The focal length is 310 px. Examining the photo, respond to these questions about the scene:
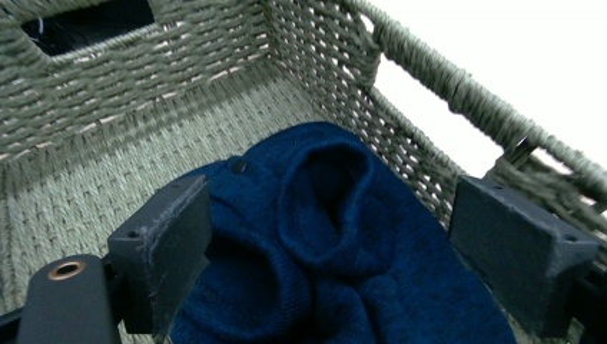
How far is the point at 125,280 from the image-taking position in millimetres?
63

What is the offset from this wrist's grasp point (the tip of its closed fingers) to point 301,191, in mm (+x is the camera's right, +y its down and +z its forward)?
(-11, 3, 64)

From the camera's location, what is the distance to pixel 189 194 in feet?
0.266

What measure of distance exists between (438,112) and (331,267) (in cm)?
19.1

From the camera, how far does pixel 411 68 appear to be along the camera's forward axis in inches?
5.81

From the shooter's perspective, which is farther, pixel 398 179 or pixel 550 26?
pixel 550 26

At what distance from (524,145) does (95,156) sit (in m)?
0.294

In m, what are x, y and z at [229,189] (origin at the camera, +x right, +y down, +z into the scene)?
(-0.043, 0.010, 0.179)

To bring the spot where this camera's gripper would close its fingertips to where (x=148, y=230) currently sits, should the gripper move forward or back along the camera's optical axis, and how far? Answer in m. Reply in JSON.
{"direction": "back", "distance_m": 0.049}

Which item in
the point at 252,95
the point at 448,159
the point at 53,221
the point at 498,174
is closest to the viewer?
the point at 498,174

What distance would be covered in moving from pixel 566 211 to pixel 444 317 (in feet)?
0.262

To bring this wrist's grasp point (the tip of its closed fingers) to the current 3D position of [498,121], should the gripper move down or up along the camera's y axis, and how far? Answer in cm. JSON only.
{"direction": "up", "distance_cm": 2.8}

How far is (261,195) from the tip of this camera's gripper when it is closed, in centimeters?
7.0

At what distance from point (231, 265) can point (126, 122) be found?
18.5cm

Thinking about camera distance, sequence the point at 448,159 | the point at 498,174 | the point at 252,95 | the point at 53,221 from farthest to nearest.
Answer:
the point at 252,95
the point at 53,221
the point at 448,159
the point at 498,174

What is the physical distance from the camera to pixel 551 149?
109 mm

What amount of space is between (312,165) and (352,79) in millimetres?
70

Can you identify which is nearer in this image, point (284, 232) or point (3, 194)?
point (284, 232)

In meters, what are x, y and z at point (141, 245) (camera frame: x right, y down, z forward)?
(-0.032, 0.015, 0.062)

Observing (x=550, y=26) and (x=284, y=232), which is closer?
(x=284, y=232)

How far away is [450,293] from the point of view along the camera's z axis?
16.7 cm

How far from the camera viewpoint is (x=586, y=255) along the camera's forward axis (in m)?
0.062

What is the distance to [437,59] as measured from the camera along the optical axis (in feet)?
0.444

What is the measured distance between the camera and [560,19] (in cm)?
34.1

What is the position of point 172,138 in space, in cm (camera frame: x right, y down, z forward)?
(-11.2, -2.9, 26.5)

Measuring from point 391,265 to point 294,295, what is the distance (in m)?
0.061

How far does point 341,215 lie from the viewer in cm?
17.1
